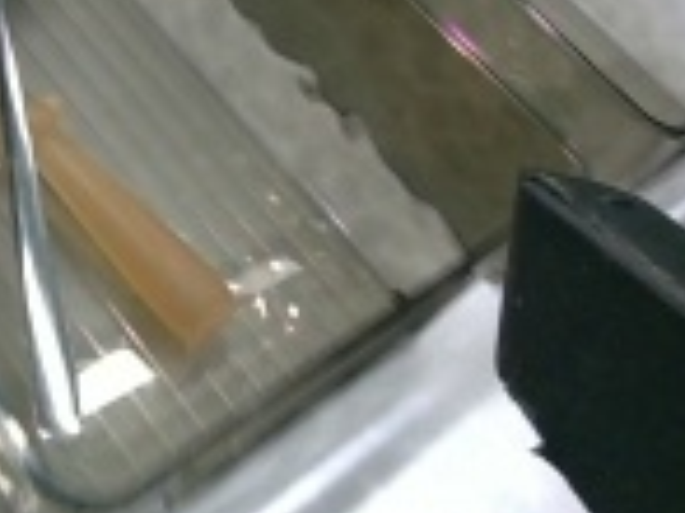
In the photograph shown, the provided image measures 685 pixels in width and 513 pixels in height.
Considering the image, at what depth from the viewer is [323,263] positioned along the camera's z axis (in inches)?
11.59

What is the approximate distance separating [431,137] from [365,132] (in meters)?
0.02

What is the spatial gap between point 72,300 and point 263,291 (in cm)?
5.5

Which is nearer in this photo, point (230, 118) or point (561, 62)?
point (561, 62)

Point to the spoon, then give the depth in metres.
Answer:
(16,146), 0.258 metres

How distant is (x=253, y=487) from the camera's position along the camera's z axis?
248 millimetres

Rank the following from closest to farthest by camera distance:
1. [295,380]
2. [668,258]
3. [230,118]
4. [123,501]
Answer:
[668,258], [123,501], [295,380], [230,118]

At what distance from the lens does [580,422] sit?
0.317 feet

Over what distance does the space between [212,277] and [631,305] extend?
0.612 feet

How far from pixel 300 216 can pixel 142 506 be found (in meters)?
0.15

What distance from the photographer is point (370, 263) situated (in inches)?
11.86

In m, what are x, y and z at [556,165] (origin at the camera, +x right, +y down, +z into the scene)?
(0.049, -0.022, 0.248)

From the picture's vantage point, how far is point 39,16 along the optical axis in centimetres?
30.0

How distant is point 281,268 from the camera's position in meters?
0.29

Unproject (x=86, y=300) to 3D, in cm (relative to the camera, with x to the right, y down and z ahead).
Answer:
(-6.5, 1.1, 25.1)

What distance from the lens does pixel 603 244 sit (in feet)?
0.30

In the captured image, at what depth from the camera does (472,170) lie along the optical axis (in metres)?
0.26
